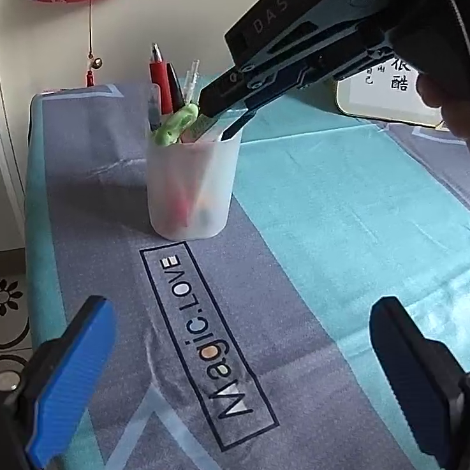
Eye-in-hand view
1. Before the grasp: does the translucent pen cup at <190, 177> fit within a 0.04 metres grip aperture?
No.
